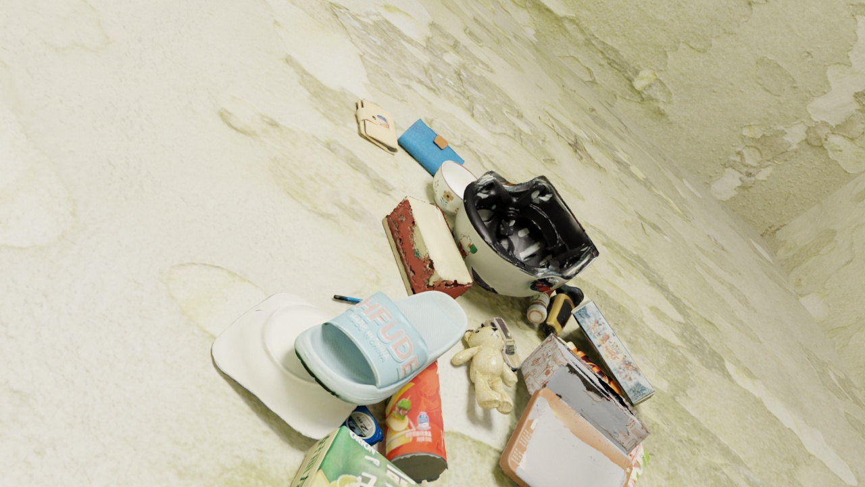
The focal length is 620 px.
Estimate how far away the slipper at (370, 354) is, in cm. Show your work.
Edges: (316, 381), (459, 305)
Physical span across the view ≈ 18.2 cm
Span in pixels = sqrt((459 - 316)^2 + (381 - 305)^2) = 162 px
Distance = focal length * physical span / span in pixels = 620 * 18.2 / 162 = 69.7 cm
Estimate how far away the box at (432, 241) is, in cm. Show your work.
Edges: (407, 196), (453, 298)
Physical span across the view ≈ 17.3 cm
Span in pixels = sqrt((453 - 407)^2 + (298 - 196)^2) = 112 px
Distance = focal length * physical span / span in pixels = 620 * 17.3 / 112 = 95.8 cm
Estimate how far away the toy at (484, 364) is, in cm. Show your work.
Edges: (464, 334), (513, 409)
Physical span across the view ≈ 12.7 cm
Span in pixels = sqrt((513 - 464)^2 + (409 - 334)^2) = 90 px
Distance = focal length * physical span / span in pixels = 620 * 12.7 / 90 = 87.5 cm
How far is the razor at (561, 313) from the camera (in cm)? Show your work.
Edges: (577, 287), (545, 334)
Physical span across the view ≈ 10.3 cm
Span in pixels = sqrt((577 - 545)^2 + (334 - 287)^2) = 57 px
Distance = focal length * physical span / span in pixels = 620 * 10.3 / 57 = 112.0 cm
